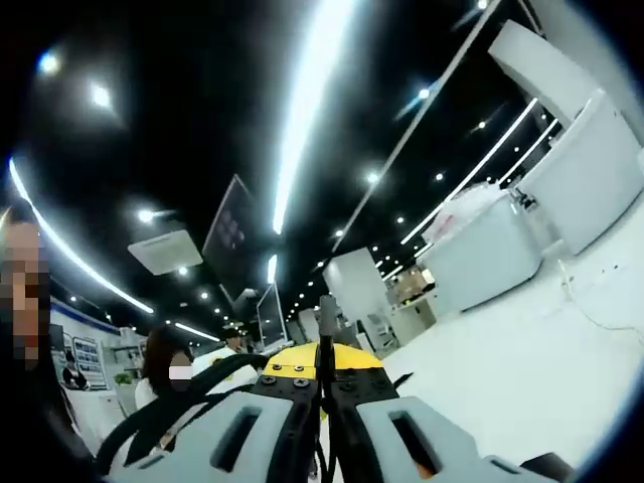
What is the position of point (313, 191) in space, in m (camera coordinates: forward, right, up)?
(3.322, -0.293, 0.800)

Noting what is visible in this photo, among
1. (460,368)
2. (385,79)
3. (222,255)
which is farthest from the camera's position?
(385,79)

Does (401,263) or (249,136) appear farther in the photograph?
(401,263)

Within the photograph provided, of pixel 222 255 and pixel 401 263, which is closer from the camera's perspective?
pixel 222 255

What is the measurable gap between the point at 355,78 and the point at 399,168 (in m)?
2.066

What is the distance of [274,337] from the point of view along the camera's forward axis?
795 millimetres

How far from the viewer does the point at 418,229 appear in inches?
217.75

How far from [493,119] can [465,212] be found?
435.5 cm

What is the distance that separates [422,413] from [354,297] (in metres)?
5.332

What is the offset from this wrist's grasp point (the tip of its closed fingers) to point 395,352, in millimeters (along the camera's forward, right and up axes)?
(526, 214, -335)

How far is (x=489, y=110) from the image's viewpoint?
2.621 metres

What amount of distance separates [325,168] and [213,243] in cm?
231.0

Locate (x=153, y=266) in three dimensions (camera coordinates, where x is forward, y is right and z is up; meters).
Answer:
(2.260, -2.580, -0.352)

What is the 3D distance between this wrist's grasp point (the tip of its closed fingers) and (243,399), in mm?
87

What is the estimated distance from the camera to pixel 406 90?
213.5cm

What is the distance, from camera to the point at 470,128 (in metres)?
3.022

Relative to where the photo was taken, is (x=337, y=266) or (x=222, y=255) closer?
(x=222, y=255)

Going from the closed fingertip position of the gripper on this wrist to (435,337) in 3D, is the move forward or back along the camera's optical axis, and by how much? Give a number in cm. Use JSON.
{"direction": "forward", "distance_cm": 44.6}

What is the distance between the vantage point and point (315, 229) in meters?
4.226

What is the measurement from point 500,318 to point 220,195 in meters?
2.842

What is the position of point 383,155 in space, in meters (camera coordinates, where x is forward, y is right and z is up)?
(3.119, 0.826, 1.374)

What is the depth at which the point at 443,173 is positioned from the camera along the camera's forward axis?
406.0 cm

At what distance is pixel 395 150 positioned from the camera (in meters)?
2.855

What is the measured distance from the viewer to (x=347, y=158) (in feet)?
9.694

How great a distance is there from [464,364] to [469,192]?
547 mm

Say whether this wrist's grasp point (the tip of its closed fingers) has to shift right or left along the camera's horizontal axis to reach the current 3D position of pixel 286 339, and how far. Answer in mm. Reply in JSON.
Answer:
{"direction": "left", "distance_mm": 176}

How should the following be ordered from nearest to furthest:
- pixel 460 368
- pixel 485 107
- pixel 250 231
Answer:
pixel 460 368
pixel 250 231
pixel 485 107
